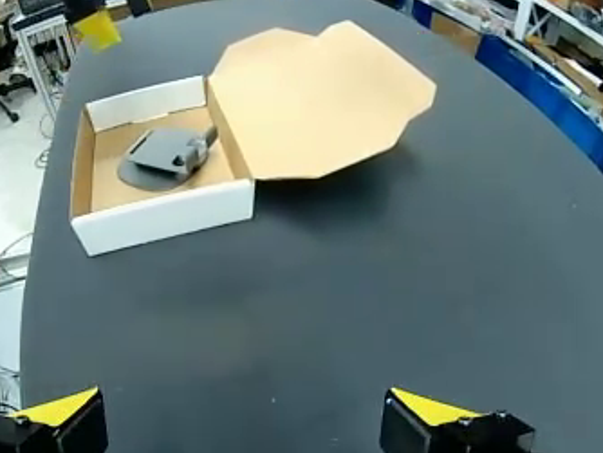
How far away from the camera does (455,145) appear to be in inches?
15.96

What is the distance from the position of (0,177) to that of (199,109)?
5.670 feet

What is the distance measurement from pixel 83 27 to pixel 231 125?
6.30 inches

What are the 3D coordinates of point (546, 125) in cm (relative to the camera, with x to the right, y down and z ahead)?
(37.6, -16.1, 47.9)

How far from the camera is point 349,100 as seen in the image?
327 mm

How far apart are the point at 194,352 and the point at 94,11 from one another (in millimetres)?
266

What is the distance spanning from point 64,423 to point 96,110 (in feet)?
1.31

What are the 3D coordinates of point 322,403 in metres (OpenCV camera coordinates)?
(0.015, 0.106, 0.213)

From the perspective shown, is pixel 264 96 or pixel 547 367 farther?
pixel 264 96

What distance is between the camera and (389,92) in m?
0.32

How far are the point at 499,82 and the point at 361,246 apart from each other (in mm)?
477

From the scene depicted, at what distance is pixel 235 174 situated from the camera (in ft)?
1.10

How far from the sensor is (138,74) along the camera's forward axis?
0.49m

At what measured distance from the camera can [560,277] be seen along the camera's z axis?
289 millimetres

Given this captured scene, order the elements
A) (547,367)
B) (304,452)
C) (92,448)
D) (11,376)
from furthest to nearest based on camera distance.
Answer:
1. (11,376)
2. (547,367)
3. (304,452)
4. (92,448)

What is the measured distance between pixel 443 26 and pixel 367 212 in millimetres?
2129

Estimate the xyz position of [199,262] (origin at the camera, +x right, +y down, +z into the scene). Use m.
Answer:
(-0.076, 0.027, 0.277)

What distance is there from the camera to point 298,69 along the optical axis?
14.70 inches

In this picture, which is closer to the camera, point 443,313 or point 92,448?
point 92,448

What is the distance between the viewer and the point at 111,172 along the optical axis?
345 mm

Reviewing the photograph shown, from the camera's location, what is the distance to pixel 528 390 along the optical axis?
0.721 ft

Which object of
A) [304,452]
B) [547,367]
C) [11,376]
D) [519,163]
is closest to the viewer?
[304,452]

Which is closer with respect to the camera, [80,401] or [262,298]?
[80,401]
